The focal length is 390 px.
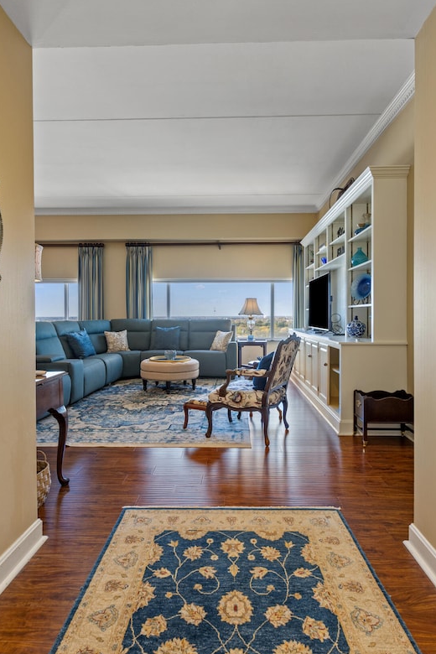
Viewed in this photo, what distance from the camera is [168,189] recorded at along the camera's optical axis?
598cm

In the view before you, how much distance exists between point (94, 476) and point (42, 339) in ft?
9.11

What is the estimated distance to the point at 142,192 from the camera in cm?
617

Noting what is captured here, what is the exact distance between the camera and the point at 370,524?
219 centimetres

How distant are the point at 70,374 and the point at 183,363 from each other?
146cm

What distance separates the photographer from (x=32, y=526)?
2.03 metres

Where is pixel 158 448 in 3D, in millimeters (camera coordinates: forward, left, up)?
(3418, 498, -1030)

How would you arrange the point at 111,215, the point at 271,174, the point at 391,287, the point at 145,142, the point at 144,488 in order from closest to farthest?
the point at 144,488 → the point at 391,287 → the point at 145,142 → the point at 271,174 → the point at 111,215

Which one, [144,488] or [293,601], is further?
[144,488]

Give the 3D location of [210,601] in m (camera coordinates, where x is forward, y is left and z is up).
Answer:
(1.64, 0.03, -1.10)

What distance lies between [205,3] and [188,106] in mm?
1837

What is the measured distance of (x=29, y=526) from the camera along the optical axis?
2.02 m

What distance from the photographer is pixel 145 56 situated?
2743 mm

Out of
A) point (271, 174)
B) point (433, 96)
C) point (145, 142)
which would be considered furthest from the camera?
point (271, 174)

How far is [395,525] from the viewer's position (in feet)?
7.14

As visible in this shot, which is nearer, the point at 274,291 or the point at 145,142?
the point at 145,142

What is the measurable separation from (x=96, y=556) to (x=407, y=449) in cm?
260

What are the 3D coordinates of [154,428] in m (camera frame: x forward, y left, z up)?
(3.96, 0.62, -0.99)

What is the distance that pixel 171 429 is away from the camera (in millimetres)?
3892

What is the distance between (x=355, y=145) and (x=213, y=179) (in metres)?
1.99

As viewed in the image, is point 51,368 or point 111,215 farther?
point 111,215

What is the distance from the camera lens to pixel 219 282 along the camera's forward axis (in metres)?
7.71

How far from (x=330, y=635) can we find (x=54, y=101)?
13.5 ft
